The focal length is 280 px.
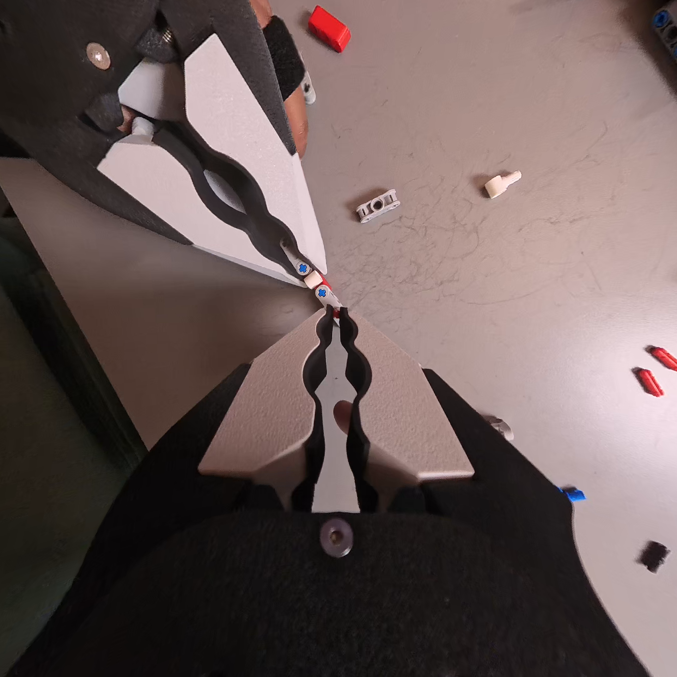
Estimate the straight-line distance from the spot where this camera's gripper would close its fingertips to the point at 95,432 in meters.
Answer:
0.190

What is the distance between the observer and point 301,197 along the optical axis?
130 mm

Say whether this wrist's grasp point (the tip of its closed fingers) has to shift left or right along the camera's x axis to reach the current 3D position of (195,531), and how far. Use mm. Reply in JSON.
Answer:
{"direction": "left", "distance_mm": 25}

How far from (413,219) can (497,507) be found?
144mm

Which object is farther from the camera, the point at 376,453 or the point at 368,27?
the point at 368,27

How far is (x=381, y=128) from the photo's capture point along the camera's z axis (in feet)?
0.509

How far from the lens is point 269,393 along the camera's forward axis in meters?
0.084

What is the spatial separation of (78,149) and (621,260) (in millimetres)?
242

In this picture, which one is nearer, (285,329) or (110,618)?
(110,618)

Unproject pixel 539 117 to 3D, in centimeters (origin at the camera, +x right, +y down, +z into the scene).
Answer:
(10.0, -11.0, 14.1)

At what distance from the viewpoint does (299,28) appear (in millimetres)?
155

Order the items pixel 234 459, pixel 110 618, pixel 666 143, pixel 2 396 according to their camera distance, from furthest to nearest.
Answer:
pixel 2 396 → pixel 666 143 → pixel 234 459 → pixel 110 618

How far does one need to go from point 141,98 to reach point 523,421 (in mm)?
239

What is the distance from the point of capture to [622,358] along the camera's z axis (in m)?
0.151

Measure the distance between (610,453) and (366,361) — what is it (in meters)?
0.165

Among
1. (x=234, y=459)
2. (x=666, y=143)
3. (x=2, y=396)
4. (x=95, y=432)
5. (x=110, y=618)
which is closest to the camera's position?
(x=110, y=618)

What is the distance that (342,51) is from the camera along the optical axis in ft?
0.501

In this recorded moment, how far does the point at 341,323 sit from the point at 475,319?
0.083m

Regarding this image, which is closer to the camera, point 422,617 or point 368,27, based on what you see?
point 422,617

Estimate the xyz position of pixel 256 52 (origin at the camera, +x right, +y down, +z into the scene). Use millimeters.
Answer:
(-27, -95, 94)

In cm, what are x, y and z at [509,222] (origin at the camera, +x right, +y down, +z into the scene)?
(9.1, -6.2, 15.1)

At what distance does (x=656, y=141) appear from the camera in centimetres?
13.4

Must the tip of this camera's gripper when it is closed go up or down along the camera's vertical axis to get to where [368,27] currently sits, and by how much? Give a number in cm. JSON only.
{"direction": "up", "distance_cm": 14.9}

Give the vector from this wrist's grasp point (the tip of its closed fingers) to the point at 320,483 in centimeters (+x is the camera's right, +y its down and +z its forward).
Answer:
(-1.2, 11.4, 4.2)

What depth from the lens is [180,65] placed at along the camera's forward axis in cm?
10.4

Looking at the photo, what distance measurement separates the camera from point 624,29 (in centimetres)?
13.1

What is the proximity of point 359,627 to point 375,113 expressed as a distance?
0.657ft
